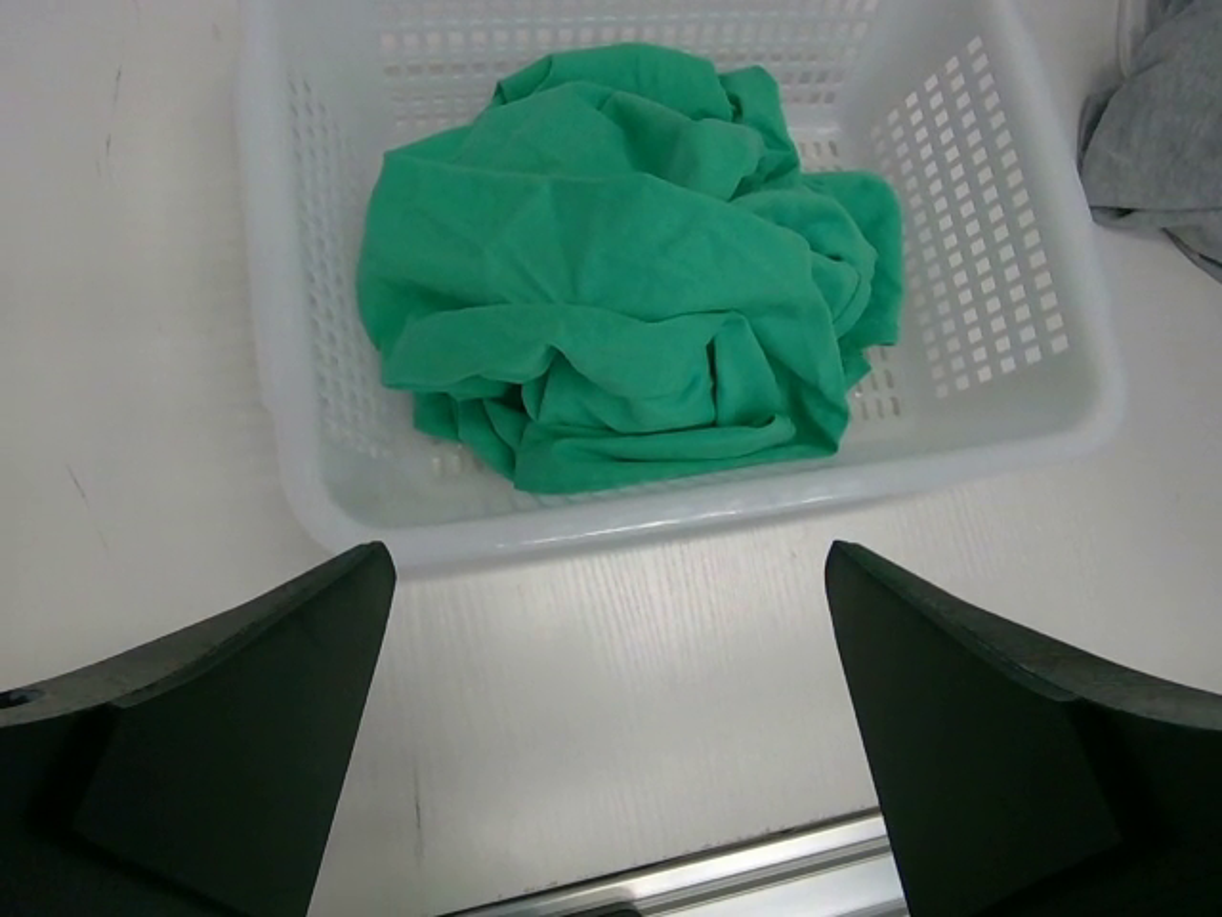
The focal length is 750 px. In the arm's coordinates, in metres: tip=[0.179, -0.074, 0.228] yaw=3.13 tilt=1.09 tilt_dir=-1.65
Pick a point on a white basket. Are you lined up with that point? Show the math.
White basket: at (919, 90)
Spot straight below the gripper: (554, 597)
Offset right in the image ≈ 0.186 m
Offset up in the image ≈ 0.261 m
Image right, in the arm's axes = (cos(yaw), sin(yaw)) = (cos(3.13), sin(3.13)) = (-1.000, 0.012)
Image up, in the arm's axes = (-sin(yaw), cos(yaw)) = (-0.012, -1.000)
Move = offset right · image right + offset up · image up = 0.186 · (-1.000, 0.012) + 0.261 · (-0.012, -1.000) = (-0.189, -0.259) m
Target = tip + move = (0.179, -0.074) + (-0.189, -0.259) = (-0.010, -0.333) m
Distance to move = √((-0.189)² + (-0.259)²) = 0.321 m
Lined up (within 0.02 m)? 0.321 ≥ 0.02, so no
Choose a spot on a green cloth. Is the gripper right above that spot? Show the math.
Green cloth: at (613, 291)
Spot straight below the gripper: (554, 597)
Offset right in the image ≈ 0.015 m
Offset up in the image ≈ 0.104 m
Image right, in the arm's axes = (cos(yaw), sin(yaw)) = (cos(3.13), sin(3.13)) = (-1.000, 0.012)
Image up, in the arm's axes = (-sin(yaw), cos(yaw)) = (-0.012, -1.000)
Move = offset right · image right + offset up · image up = 0.015 · (-1.000, 0.012) + 0.104 · (-0.012, -1.000) = (-0.016, -0.104) m
Target = tip + move = (0.179, -0.074) + (-0.016, -0.104) = (0.163, -0.178) m
Distance to move = √((-0.016)² + (-0.104)²) = 0.105 m
Lined up (within 0.02 m)? 0.105 ≥ 0.02, so no
